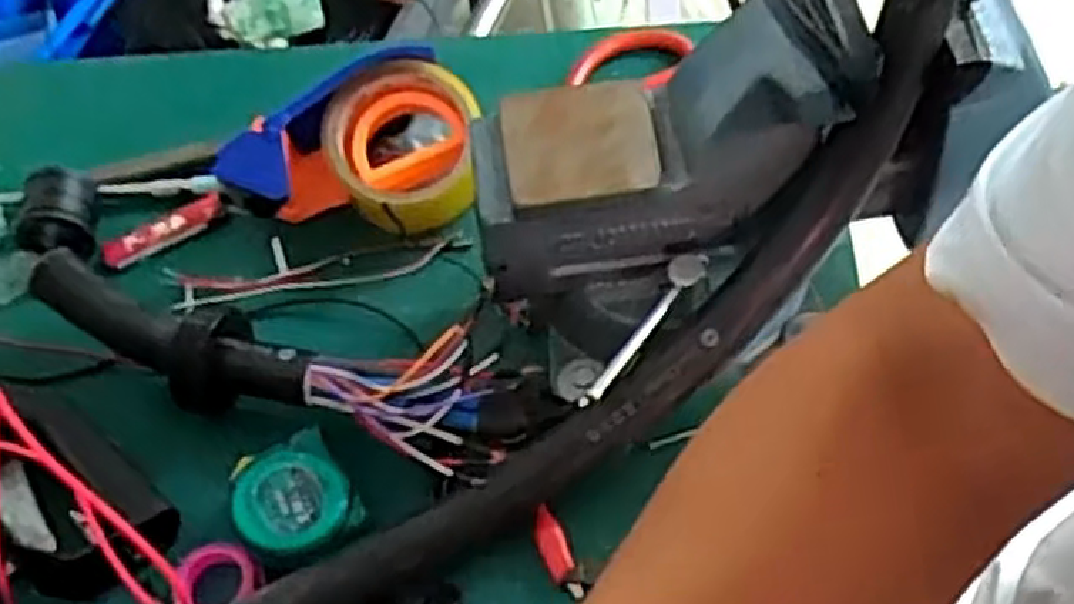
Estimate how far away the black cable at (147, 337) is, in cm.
63.6
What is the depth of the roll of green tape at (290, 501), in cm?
57.3
